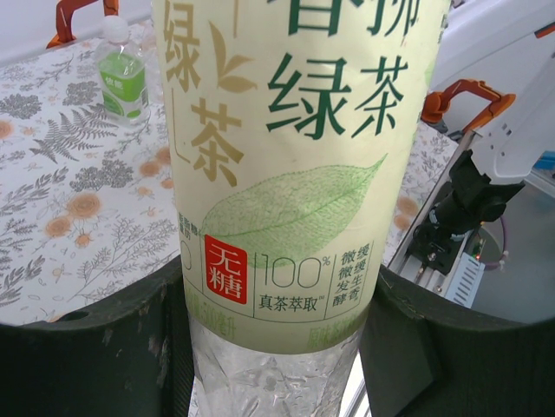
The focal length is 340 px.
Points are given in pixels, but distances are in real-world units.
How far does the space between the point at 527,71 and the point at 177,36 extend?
0.804 metres

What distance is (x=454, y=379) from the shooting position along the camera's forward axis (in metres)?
0.061

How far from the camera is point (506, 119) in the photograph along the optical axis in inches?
16.25

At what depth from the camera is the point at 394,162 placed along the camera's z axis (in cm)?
7.4

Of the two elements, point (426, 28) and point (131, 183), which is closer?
point (426, 28)

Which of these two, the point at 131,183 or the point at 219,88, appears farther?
the point at 131,183

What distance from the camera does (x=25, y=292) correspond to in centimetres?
38.5

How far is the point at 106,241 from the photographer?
1.443 feet

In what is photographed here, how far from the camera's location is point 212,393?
0.108 m

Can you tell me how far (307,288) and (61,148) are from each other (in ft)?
1.801

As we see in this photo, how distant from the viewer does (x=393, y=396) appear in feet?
0.286

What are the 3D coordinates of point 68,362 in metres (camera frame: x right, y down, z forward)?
(-0.031, 0.023, 0.051)

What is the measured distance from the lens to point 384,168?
0.238ft

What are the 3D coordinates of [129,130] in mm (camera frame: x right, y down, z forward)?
(-237, -128, 554)

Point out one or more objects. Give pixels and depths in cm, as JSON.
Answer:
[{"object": "green bottle", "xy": [121, 74], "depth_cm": 48.1}]

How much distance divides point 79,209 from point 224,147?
0.466 meters

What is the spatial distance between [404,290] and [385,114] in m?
0.054

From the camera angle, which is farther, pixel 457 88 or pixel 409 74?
pixel 457 88
